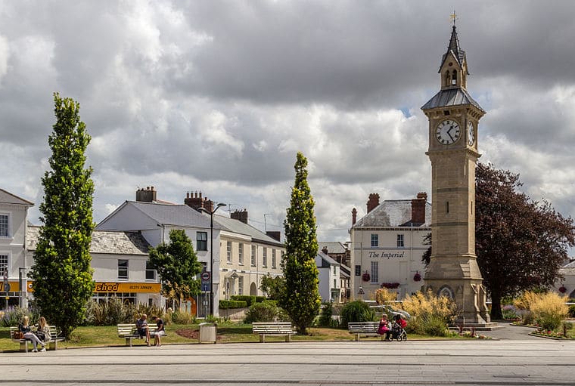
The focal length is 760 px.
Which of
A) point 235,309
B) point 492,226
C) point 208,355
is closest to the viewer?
point 208,355

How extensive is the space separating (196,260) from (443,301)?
74.2 feet

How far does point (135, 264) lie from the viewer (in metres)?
55.6

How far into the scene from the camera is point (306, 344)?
30814 millimetres

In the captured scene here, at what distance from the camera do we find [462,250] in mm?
42434

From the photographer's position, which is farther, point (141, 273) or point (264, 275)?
point (264, 275)

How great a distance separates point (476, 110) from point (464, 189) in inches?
185

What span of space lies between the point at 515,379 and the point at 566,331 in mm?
20240

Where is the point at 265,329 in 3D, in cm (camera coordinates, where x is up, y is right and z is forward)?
(-593, -97, 3292)

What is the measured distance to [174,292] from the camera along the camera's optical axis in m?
44.3

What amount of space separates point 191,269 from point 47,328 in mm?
26505

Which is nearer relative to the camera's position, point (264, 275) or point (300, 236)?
point (300, 236)

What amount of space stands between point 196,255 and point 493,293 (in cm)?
2153

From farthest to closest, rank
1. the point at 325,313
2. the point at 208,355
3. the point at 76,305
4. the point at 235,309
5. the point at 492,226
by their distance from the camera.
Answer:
the point at 235,309 > the point at 492,226 > the point at 325,313 > the point at 76,305 > the point at 208,355

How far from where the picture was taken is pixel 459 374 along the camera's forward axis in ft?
59.1

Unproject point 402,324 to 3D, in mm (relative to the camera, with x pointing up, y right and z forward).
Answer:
(-5677, 4975, 32805)

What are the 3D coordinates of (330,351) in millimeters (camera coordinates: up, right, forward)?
(-5473, 1472, 26204)

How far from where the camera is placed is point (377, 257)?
76.8m

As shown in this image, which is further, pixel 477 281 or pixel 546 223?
pixel 546 223

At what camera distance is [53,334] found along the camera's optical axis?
2918 centimetres

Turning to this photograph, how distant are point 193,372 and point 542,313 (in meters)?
26.0

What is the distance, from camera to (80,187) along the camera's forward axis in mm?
30733

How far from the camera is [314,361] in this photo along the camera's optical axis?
2192 cm
